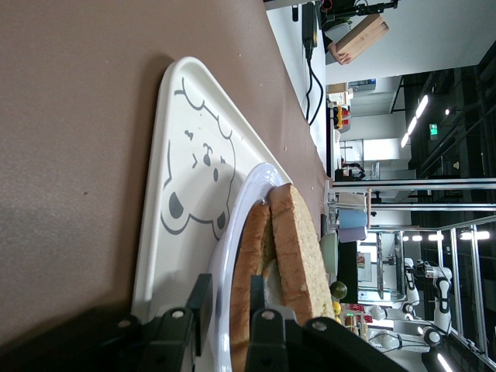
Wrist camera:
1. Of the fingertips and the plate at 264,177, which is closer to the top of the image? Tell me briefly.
The plate at 264,177 is nearer the top of the image than the fingertips.
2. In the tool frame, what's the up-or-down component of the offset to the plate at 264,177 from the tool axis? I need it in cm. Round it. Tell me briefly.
About 6 cm up.
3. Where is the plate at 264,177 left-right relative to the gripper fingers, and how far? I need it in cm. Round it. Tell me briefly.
Maybe 2 cm right.
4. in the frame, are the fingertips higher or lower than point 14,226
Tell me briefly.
The fingertips are lower in the frame.
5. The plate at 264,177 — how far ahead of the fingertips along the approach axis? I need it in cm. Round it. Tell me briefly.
About 10 cm along the axis.
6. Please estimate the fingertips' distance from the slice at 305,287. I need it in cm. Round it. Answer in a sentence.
It's 7 cm.
